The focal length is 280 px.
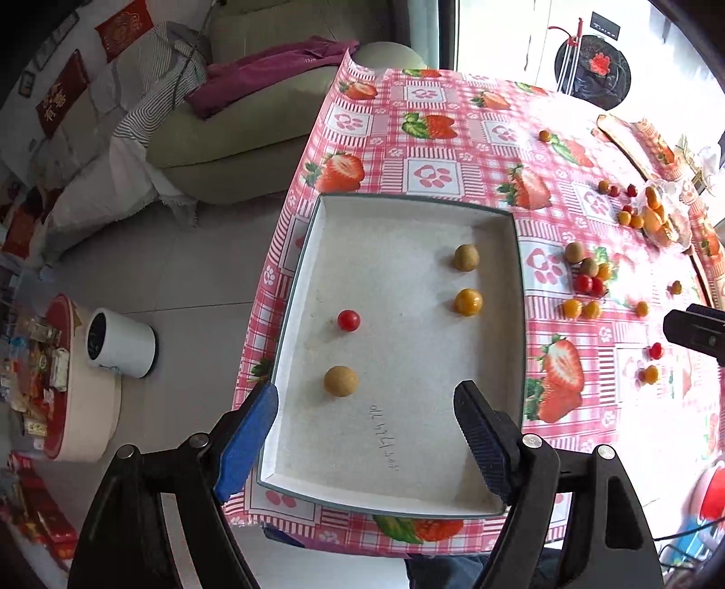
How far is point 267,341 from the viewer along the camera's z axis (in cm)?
25.2

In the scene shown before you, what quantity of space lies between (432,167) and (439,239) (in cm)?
12.0

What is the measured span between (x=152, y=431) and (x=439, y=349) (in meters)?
1.181

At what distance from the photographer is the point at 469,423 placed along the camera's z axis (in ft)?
0.304

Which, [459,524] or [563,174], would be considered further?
[563,174]

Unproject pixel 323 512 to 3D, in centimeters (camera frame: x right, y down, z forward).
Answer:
(-3.9, 18.8, 20.9)

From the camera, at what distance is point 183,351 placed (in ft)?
2.961

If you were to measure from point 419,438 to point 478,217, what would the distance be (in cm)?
22.8

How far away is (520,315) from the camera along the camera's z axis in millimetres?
223

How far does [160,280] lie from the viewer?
103.3 centimetres

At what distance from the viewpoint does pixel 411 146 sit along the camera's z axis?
0.344 m

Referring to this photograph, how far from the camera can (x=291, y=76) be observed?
62.6 centimetres

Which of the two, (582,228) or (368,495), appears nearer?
(368,495)

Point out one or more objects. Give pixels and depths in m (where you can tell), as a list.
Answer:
- white bin (119,344)
- yellow tomato (467,302): 0.236 m
- white shallow tray (312,235): 0.276 m
- red cherry tomato (348,320): 0.245 m
- green sofa (254,131): 0.668 m

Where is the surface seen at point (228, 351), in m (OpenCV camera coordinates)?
(-0.474, 0.143, 0.881)

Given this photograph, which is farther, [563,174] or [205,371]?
[205,371]

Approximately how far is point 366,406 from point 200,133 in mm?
937

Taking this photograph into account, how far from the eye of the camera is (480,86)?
0.396 metres
